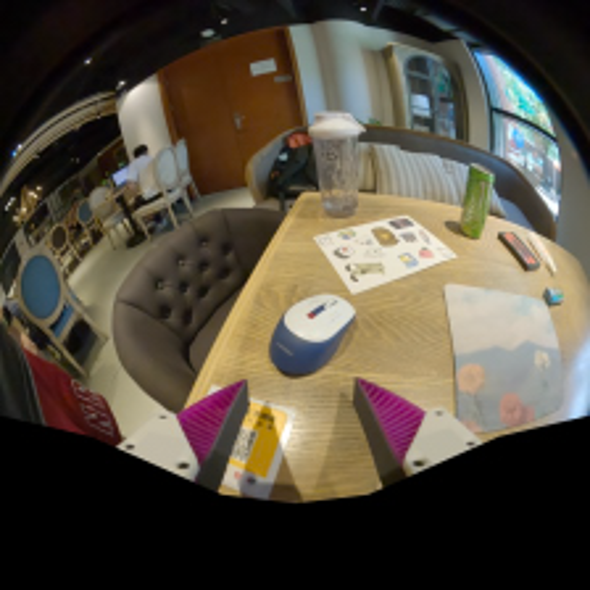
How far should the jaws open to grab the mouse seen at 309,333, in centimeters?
About 6.4 centimeters
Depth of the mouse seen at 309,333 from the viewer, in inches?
About 9.1 inches
